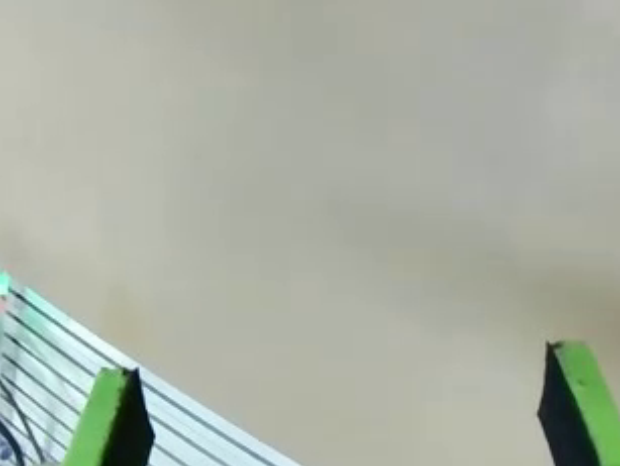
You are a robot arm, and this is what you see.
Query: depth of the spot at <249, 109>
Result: Approximately 38.8 centimetres.
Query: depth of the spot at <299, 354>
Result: Approximately 40.6 centimetres.
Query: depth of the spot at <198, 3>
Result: Approximately 39.0 centimetres.
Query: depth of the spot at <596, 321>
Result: Approximately 31.8 centimetres.
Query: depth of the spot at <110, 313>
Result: Approximately 47.9 centimetres.
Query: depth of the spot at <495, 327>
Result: Approximately 34.4 centimetres.
